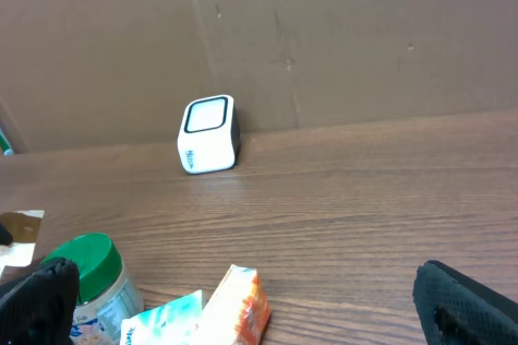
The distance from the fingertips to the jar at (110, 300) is 23.5 centimeters.
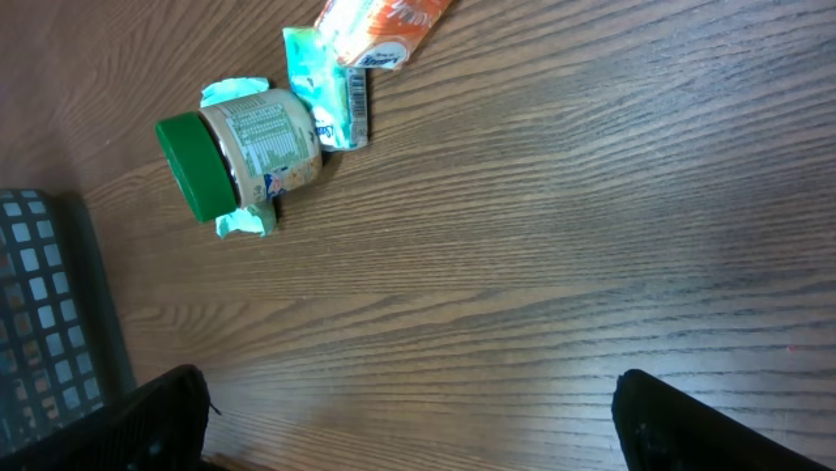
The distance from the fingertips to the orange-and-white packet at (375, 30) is 18.3 centimeters.
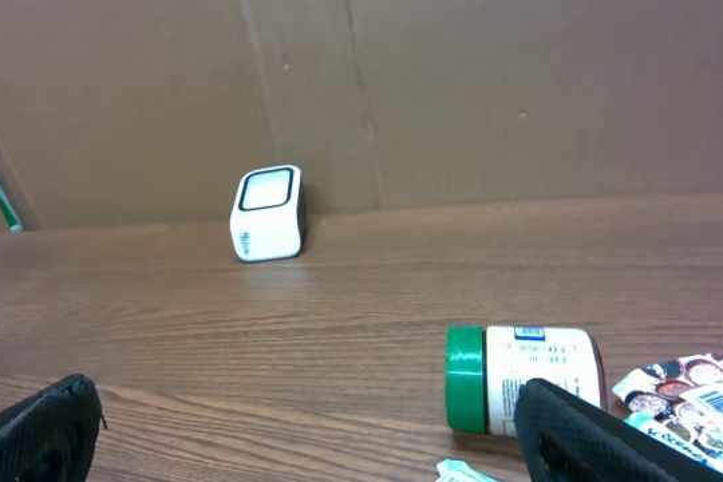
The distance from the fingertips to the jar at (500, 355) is 20.0 centimeters.
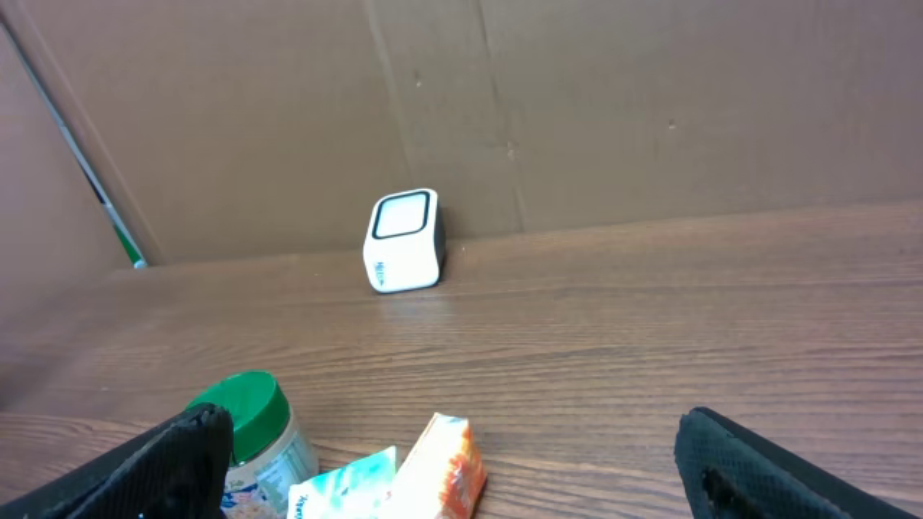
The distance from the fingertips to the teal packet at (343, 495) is 22.5 centimeters.
